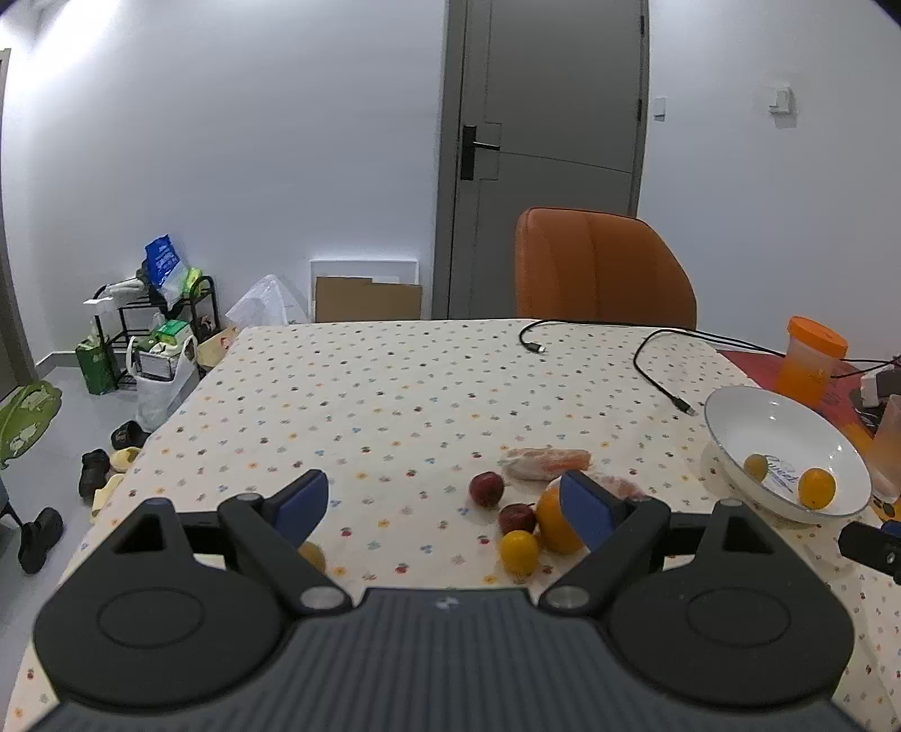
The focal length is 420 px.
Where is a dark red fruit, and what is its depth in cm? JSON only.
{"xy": [486, 489], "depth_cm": 28.1}
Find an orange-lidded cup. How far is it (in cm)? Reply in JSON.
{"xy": [805, 369], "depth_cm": 42.0}
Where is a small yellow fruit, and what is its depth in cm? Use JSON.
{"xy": [517, 550], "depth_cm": 23.4}
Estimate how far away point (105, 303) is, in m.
1.424
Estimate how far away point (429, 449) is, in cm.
34.5
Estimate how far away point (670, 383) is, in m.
0.465
